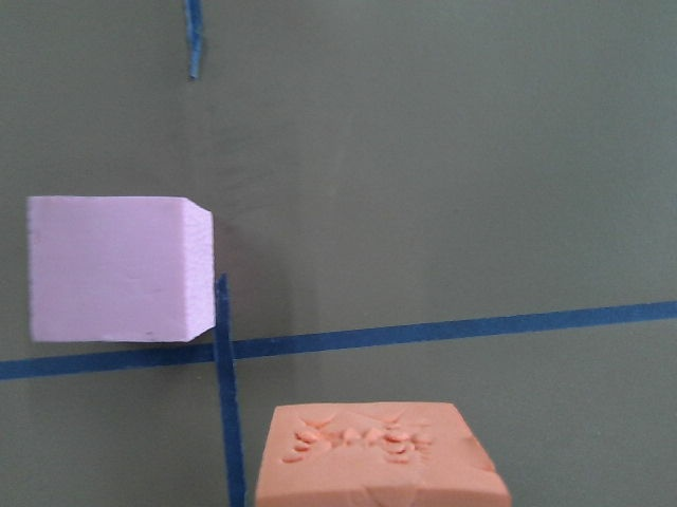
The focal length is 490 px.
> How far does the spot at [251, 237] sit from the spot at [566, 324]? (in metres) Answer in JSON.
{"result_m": 0.185}
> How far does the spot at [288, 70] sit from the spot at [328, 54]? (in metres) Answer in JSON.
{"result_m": 0.024}
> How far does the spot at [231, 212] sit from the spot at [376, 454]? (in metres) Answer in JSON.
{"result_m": 0.171}
